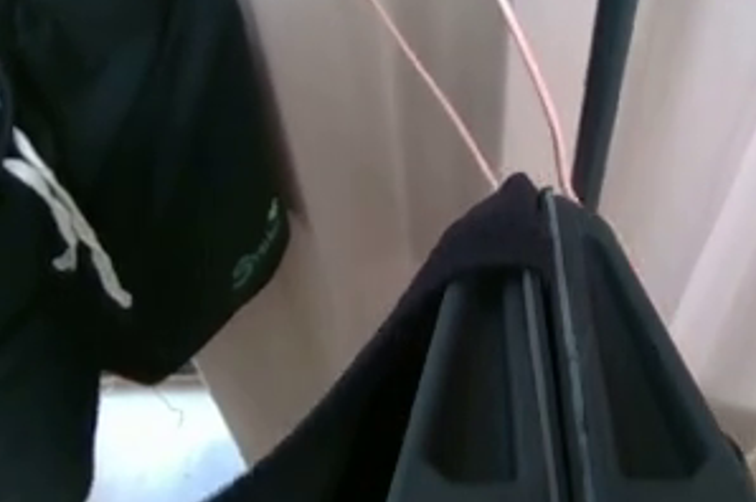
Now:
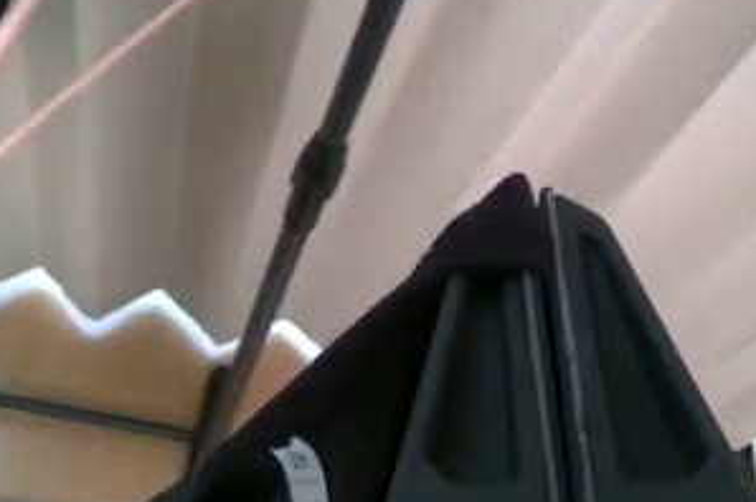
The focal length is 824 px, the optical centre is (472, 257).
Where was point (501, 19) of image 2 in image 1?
[681, 95]
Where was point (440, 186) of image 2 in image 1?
[665, 262]
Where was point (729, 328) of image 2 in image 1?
out of view
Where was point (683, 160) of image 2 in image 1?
out of view
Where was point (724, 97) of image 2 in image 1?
out of view
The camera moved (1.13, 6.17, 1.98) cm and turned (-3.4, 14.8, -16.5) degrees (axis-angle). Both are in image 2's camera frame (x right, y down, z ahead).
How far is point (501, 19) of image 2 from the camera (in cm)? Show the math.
Match in image 1: (681, 95)
Lens distortion: small
Without the rotation = (681, 95) rotated by (3.4, -14.8, 16.5) degrees = (511, 86)
Disparity in y = 86 - 19 = 67 px
Pixels from centre = 86 - 257 = -171 px
Depth = (focal length * move down - pixels from centre * move ahead) / disparity = (824 * 6.17 - (-171) * 1.98) / 67 = (5084.08 - (-338.58)) / 67 = 5422.66 / 67 = 80.9 cm
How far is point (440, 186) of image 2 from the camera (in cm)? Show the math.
Match in image 1: (665, 262)
Lens distortion: small
Without the rotation = (665, 262) rotated by (3.4, -14.8, 16.5) degrees = (449, 237)
Disparity in y = 237 - 186 = 51 px
Pixels from centre = 237 - 257 = -20 px
Depth = (focal length * move down - pixels from centre * move ahead) / disparity = (824 * 6.17 - (-20) * 1.98) / 51 = (5084.08 - (-39.6)) / 51 = 5123.68 / 51 = 100.5 cm
